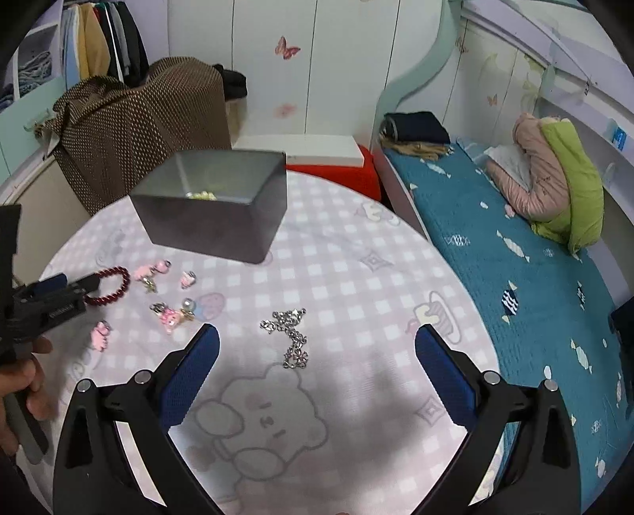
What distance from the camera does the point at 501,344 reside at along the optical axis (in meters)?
0.441

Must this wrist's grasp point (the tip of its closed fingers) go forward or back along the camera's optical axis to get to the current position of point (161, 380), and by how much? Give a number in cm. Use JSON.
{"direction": "back", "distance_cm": 6.7}

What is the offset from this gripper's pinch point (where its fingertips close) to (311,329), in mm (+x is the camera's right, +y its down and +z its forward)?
(-5, 18, 51)

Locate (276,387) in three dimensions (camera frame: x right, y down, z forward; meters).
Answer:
(-0.027, 0.088, 0.149)

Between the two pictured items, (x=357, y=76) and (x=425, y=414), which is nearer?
(x=425, y=414)

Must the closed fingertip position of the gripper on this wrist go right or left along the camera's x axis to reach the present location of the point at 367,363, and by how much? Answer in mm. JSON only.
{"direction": "right", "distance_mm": 36}

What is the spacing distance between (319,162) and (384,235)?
887mm

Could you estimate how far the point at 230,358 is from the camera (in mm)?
160

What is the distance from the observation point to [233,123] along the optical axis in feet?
3.559

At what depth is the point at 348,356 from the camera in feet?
0.547

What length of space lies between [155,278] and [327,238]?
0.583 feet

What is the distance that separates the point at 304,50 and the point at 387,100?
499 millimetres

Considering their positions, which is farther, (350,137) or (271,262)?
(350,137)

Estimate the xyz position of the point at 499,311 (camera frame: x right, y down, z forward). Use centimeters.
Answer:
(48.2, 14.0, 50.3)

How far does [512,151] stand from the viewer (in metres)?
0.843

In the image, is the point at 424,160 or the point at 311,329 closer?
the point at 311,329

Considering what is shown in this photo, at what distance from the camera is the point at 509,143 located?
3.739 feet

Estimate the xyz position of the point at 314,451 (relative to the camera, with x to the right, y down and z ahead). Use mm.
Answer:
(-2, 123, 120)

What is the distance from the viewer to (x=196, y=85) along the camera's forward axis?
57.5 centimetres

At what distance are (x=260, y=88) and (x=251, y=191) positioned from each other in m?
1.093

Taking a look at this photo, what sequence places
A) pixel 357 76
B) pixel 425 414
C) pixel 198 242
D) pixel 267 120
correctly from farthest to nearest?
pixel 267 120 → pixel 357 76 → pixel 198 242 → pixel 425 414

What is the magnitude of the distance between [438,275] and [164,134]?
68.2cm

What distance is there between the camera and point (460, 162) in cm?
105.7

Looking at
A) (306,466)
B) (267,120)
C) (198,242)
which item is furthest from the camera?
(267,120)

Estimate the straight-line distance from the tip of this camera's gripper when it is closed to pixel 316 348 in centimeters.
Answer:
5.0

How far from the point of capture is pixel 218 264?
0.217 meters

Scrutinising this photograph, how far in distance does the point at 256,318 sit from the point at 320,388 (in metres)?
0.073
